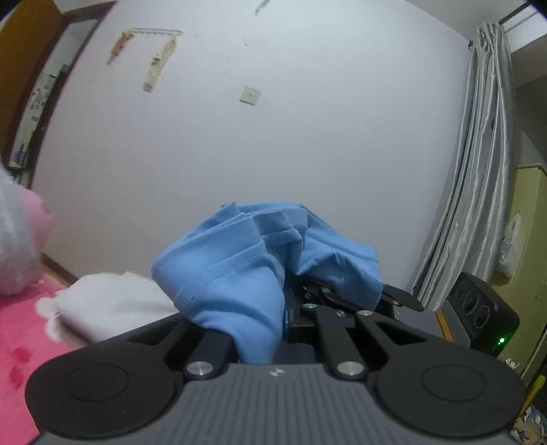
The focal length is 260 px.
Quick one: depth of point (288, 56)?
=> Maybe 1155 mm.
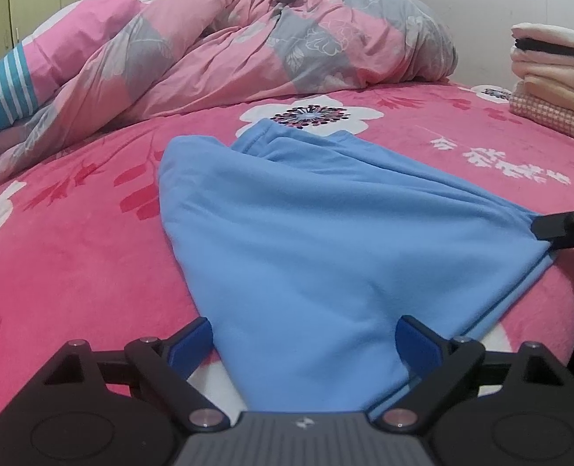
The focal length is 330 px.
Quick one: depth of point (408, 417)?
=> Maybe 59 mm.
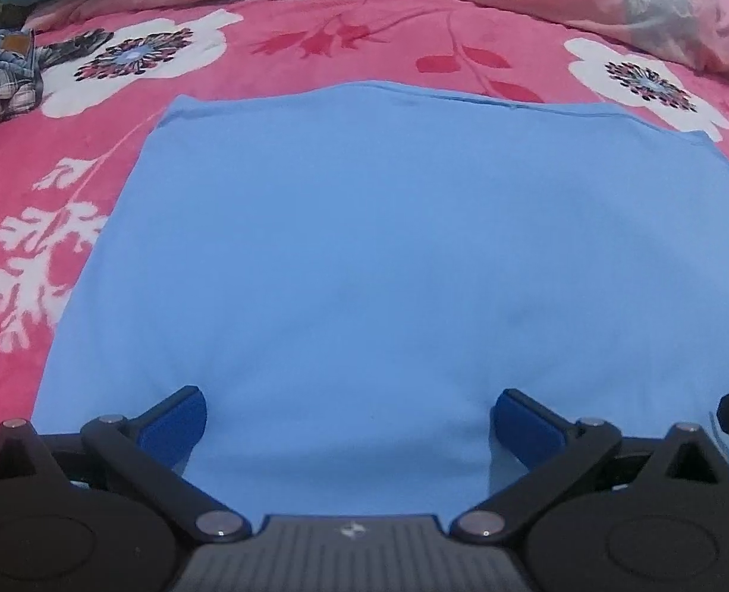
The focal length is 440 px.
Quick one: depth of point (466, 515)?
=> Maybe 65 mm.
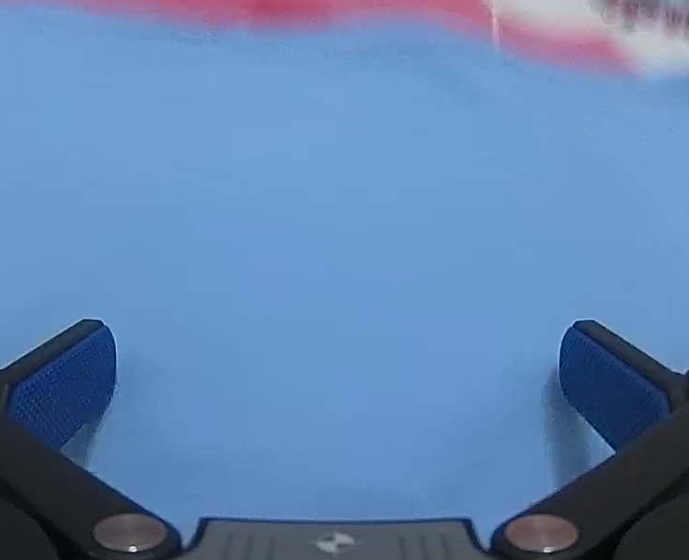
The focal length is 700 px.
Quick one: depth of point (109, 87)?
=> Maybe 257 mm.
